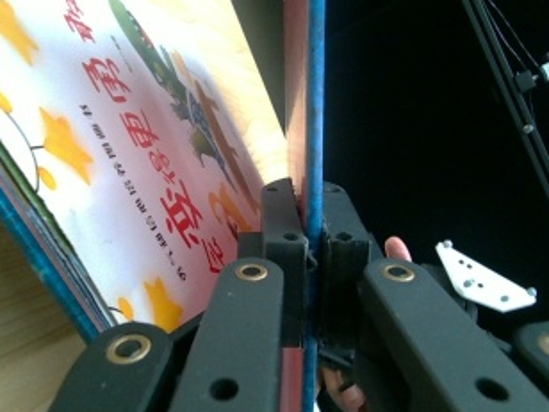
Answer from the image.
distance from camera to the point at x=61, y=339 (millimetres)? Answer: 140 millimetres
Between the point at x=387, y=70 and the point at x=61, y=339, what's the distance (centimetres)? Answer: 118.7 centimetres
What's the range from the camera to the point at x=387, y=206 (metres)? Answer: 1.202 metres
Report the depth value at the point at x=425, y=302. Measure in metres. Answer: 0.067 metres
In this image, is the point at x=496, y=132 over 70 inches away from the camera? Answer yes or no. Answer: no
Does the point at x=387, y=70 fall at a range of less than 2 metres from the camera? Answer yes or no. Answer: yes
